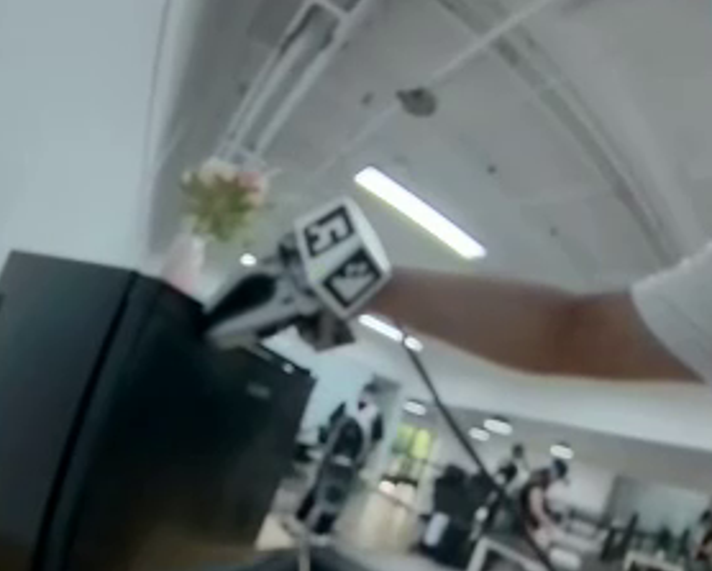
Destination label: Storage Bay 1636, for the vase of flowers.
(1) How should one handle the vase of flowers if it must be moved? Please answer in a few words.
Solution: Gently, keeping it upright.
(2) How far away from the viewer does pixel (72, 172) sit?
Solution: Its depth is about 38 inches.
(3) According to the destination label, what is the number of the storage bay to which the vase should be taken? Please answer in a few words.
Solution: Storage Bay 1636.
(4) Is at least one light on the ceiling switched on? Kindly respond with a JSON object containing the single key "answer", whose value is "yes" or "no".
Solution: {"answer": "yes"}
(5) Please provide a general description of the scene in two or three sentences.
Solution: The tilted, somewhat blurry view shows an indoor room in which an outstretched arm is beside a gripping device bearing a white cube with black markings. A large black appliance resembling a refrigerator stands on the left, with flowers in a vase on top of it. Several people and assorted equipment are visible in the background beneath a pale ceiling with bright lights.
